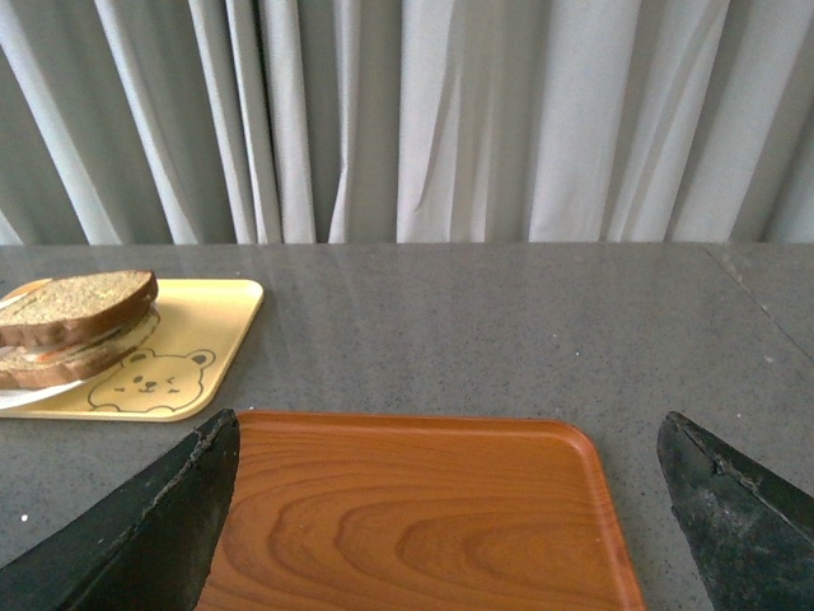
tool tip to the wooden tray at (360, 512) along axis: 0.157m
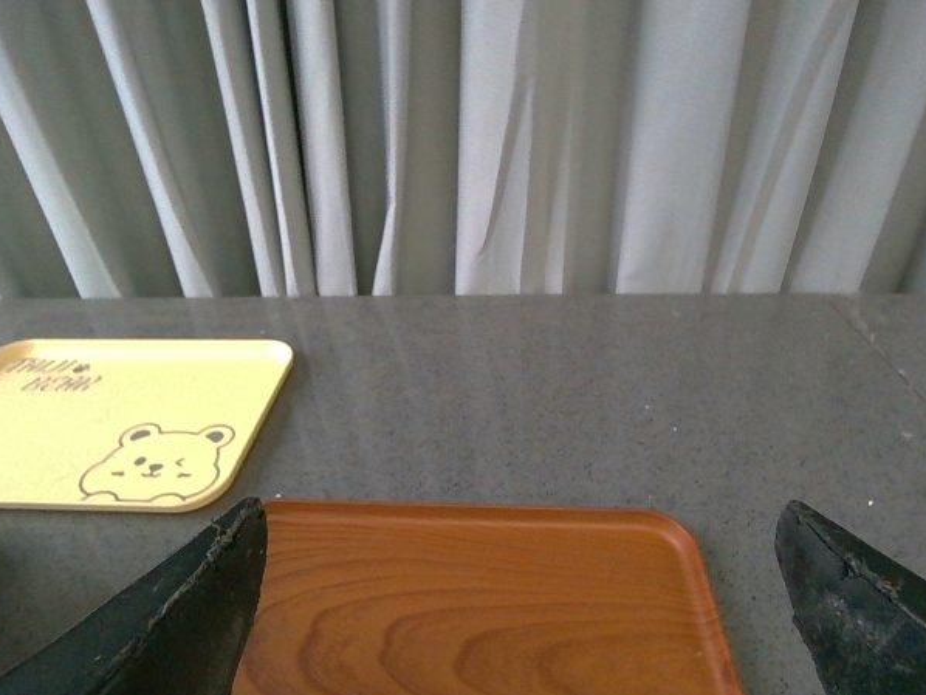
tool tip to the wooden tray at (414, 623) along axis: 0.158m
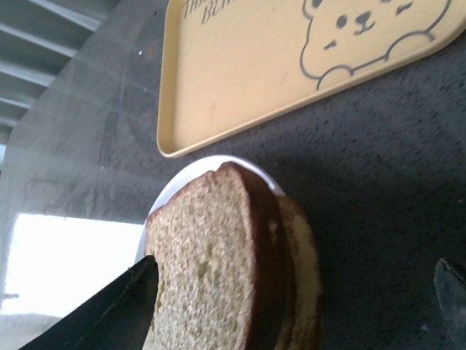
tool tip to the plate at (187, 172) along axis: 0.173m
